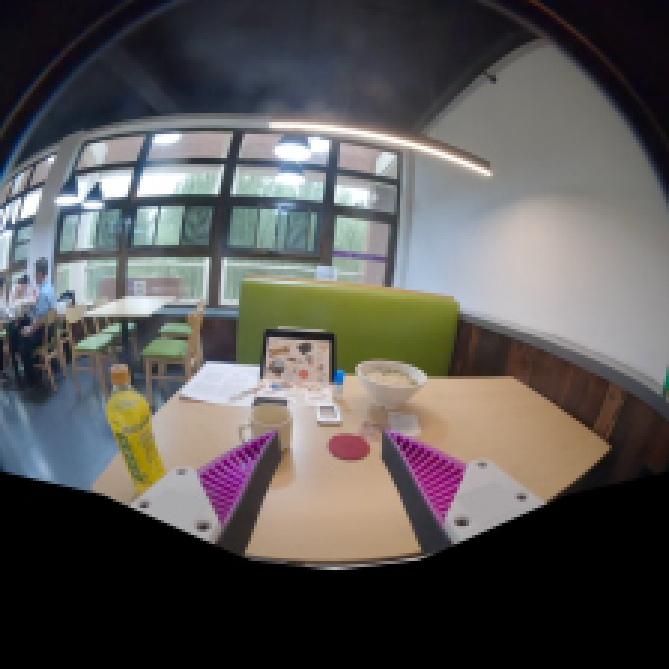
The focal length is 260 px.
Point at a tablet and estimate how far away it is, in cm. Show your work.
Position in the image: (288, 353)
Edges: (264, 356), (335, 356)
Apparent size = 335 - 264 = 71 px
Physical size ~ 24.4 cm
Depth = focal length * physical size / apparent size = 260 * 24.4 / 71 = 89.4 cm
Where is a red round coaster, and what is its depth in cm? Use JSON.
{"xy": [347, 446], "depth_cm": 52.0}
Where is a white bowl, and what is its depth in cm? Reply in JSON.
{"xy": [383, 395], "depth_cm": 66.0}
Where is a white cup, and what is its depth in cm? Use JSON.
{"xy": [267, 413], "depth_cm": 51.7}
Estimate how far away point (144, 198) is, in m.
2.336
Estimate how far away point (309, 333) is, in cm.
91.6
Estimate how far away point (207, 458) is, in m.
0.408
